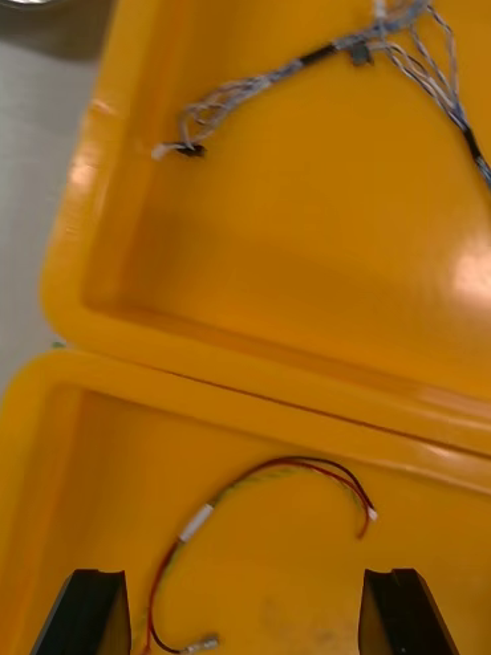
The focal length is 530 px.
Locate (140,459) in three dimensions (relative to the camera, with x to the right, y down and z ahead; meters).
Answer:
(-0.056, 0.070, 0.278)

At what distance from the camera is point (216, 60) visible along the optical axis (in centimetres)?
27.0

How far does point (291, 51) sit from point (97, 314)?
17.4cm

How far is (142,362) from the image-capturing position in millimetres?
212

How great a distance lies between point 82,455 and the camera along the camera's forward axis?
27.5cm

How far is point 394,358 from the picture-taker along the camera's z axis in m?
0.29

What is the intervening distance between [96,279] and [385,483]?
0.19 m

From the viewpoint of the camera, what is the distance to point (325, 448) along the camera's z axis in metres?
0.22

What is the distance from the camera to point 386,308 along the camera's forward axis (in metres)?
0.28

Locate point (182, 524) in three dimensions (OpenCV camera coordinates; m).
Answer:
(-0.034, 0.106, 0.282)

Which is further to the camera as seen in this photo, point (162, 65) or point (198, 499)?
point (198, 499)

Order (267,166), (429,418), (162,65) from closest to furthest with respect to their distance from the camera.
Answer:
1. (429,418)
2. (162,65)
3. (267,166)

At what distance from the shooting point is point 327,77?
0.904ft

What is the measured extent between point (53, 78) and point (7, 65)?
2.4 centimetres

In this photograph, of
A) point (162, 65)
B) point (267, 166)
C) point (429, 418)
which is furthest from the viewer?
point (267, 166)

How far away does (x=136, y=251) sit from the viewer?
27.2cm

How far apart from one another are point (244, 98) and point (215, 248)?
0.08 m

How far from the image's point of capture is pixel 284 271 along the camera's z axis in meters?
0.28

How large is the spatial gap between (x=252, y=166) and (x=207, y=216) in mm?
36

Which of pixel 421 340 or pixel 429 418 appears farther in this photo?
pixel 421 340

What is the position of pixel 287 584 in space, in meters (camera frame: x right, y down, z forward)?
(0.023, 0.143, 0.288)

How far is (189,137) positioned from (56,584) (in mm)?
245

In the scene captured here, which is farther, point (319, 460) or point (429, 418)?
point (319, 460)
